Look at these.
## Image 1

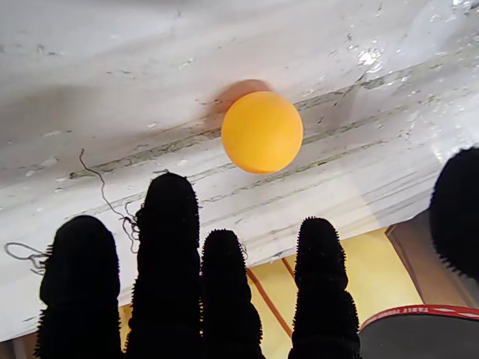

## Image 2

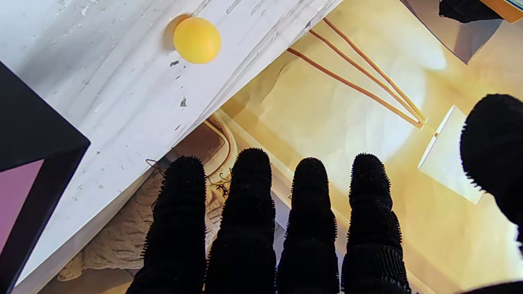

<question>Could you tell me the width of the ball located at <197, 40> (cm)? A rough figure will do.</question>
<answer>4 centimeters.</answer>
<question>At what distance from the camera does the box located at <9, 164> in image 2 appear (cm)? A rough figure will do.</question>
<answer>10 centimeters.</answer>
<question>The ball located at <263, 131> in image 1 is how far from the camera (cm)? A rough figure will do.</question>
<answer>15 centimeters.</answer>
